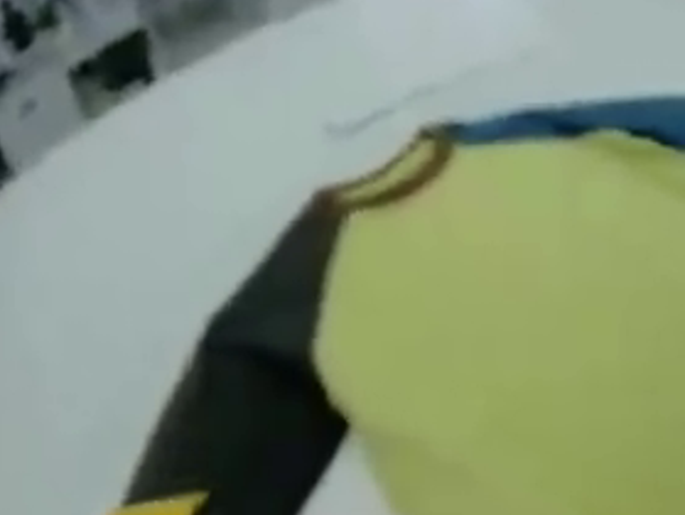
* **3D dist the surface at (683, 18) to the flat yellow garment at (624, 376):** 25.9 inches
* **closer to viewer the surface at (371, 373) vs the flat yellow garment at (624, 376):** the flat yellow garment at (624, 376)
* **nearest to cam (the surface at (87, 435)|the surface at (605, 361)):** the surface at (605, 361)
* **distance from the surface at (683, 508) to the surface at (87, 435):** 15.2 inches
* **nearest pick (the surface at (506, 253), the surface at (683, 508)):** the surface at (683, 508)
* **camera-to-surface at (276, 371) distance:** 12.9 inches
* **the surface at (683, 18) camera distance:** 23.7 inches
